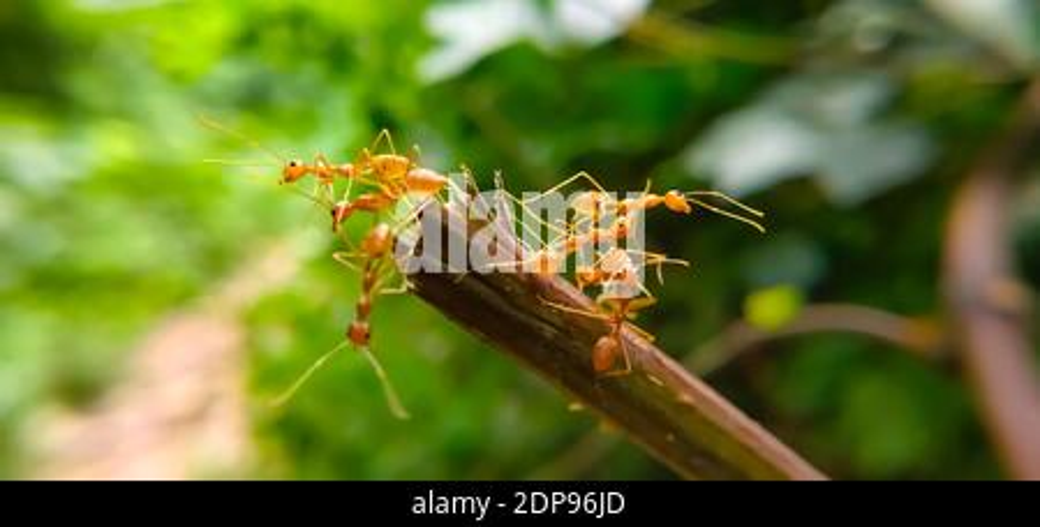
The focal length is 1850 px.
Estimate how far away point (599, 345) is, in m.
0.09
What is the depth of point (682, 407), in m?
0.09
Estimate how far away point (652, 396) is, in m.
0.09
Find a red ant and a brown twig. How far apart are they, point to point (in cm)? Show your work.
Red ant: pixel (648, 202), depth ≈ 10.6 cm
Brown twig: pixel (620, 401), depth ≈ 9.0 cm
Difference in the image plane ≈ 1.0 cm
Depth difference = 10.6 - 9.0 = 1.6 cm
Total distance = √(difference in the image plane² + depth difference²) = √(1.0² + 1.6²) = 1.9 cm
